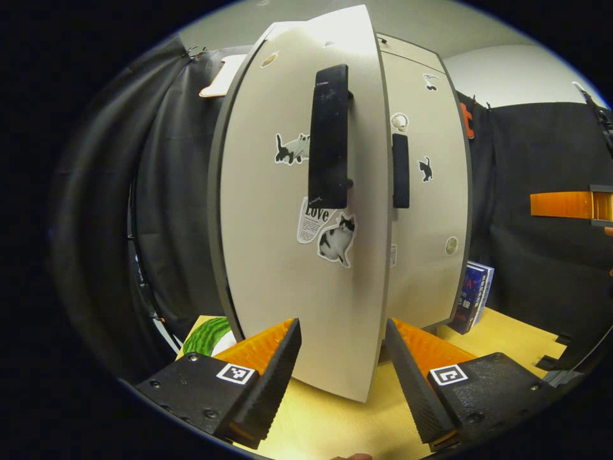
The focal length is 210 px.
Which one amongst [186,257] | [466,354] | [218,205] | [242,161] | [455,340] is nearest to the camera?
[466,354]

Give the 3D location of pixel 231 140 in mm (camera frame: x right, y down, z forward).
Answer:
(-121, -153, 272)

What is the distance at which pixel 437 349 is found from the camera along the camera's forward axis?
8.0 cm

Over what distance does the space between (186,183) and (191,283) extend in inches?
15.71

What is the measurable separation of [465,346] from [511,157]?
3.410 feet

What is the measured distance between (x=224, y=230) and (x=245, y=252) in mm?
59

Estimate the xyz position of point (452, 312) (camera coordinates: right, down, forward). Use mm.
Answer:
(340, 231, 361)

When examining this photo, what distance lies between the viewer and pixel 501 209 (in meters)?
0.66

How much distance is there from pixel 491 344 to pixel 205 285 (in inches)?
37.47

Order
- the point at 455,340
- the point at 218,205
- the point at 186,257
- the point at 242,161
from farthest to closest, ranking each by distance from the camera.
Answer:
the point at 186,257 > the point at 455,340 > the point at 218,205 > the point at 242,161

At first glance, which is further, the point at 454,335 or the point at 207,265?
the point at 207,265

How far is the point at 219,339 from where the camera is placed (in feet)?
1.33

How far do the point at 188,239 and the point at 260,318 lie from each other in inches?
19.53

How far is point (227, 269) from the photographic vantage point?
0.31m

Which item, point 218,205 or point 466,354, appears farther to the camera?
point 218,205

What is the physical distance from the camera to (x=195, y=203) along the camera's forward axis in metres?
0.62

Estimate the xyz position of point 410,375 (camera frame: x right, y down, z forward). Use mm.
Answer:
(45, 80, 64)

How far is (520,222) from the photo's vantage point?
557 mm

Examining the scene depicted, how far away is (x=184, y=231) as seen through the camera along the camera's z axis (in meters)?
0.62

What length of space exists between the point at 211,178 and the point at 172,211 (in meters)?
0.45

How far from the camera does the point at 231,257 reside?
29.8cm

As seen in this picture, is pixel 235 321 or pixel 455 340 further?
pixel 455 340

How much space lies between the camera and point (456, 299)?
353 mm
